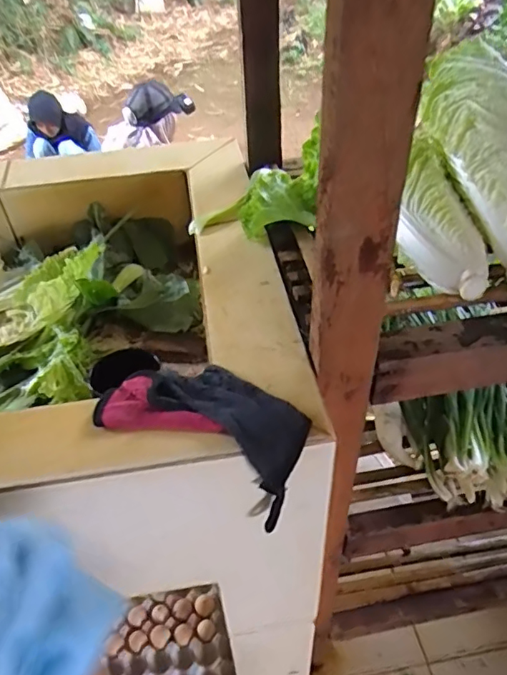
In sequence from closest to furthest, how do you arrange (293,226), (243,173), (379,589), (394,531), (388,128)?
(388,128) < (293,226) < (394,531) < (243,173) < (379,589)

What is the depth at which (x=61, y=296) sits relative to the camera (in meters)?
0.726

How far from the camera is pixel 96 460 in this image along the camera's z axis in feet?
1.435

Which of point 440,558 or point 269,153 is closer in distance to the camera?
point 269,153

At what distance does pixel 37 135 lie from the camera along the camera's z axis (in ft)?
7.831

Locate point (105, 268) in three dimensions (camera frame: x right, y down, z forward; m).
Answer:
(-0.239, -0.111, 0.841)

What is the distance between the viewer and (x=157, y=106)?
66.99 inches

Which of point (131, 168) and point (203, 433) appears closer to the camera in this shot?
point (203, 433)

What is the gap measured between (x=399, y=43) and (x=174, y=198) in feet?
1.968

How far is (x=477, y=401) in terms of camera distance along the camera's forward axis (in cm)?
77.7

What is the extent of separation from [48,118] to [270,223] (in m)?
2.109

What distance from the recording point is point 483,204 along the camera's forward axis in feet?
1.735

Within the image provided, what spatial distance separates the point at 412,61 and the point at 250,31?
1.560ft

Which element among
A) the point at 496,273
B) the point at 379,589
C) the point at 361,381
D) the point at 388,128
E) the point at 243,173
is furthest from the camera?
the point at 379,589

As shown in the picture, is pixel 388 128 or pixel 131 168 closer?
pixel 388 128

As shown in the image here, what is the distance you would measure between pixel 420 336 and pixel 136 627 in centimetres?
85.5

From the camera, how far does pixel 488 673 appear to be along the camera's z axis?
3.345ft

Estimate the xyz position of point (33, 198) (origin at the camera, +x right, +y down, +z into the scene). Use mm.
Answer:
(-349, -221, 833)

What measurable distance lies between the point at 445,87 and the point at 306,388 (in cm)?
35.2

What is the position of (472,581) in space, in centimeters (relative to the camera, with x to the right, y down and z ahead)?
(42.5, 47.6, 99.0)

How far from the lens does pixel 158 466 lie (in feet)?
1.408

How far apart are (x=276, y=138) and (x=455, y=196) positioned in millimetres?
343

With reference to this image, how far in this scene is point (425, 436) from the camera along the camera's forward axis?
78.8 centimetres
